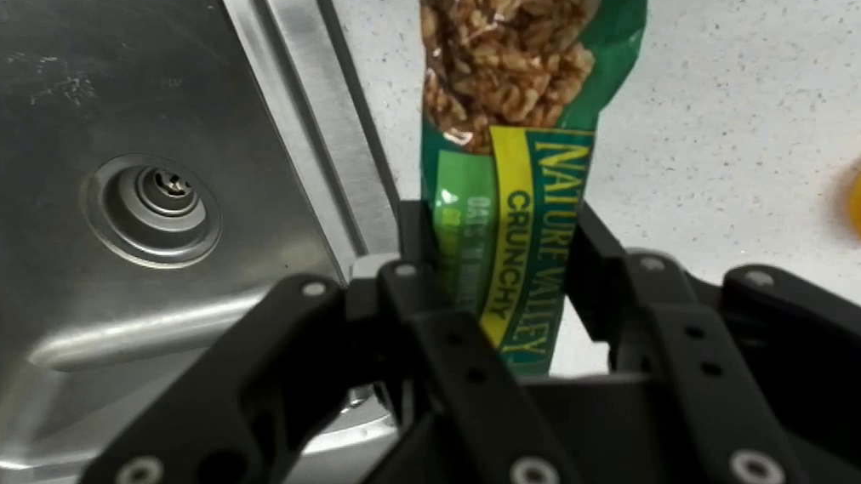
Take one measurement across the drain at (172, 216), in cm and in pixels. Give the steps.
Actual size ≈ 11.6 cm
Edge pixels: (84, 194), (220, 228)
Size in the image = √((220 − 84)² + (228 − 194)²) = 140 px
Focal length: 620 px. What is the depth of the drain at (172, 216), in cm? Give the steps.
Distance from the camera = focal length × actual size ÷ size in the image = 620 × 11.6 ÷ 140 = 51.4 cm
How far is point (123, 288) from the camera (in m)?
0.568
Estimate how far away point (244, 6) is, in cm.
29.8
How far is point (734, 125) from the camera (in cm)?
32.2
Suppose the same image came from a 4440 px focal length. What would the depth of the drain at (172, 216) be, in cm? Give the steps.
Distance from the camera = focal length × actual size ÷ size in the image = 4440 × 11.6 ÷ 140 = 367.9 cm
